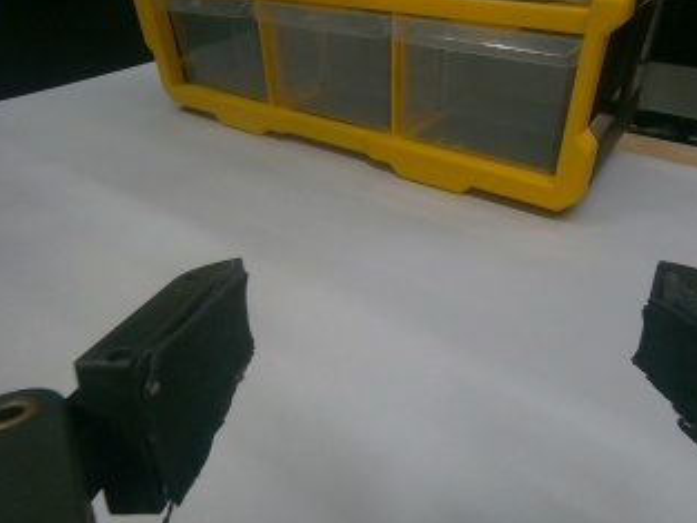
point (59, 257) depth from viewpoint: 29.1 cm
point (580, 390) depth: 18.9 cm
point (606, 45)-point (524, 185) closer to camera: Point (606, 45)
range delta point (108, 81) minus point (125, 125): 11.9 cm
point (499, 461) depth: 16.8 cm
